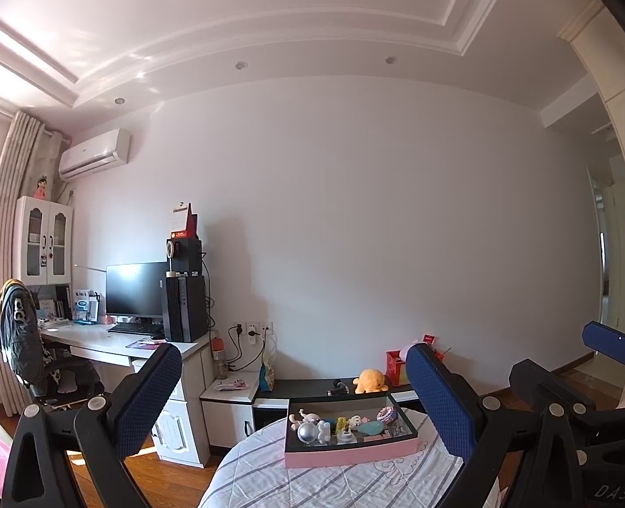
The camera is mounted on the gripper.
> Estimate the camera's range to point (317, 354).
1.64 meters
> Estimate the camera's range to point (132, 405).
0.06 meters
> Estimate the camera's range to point (341, 352).
1.65 meters
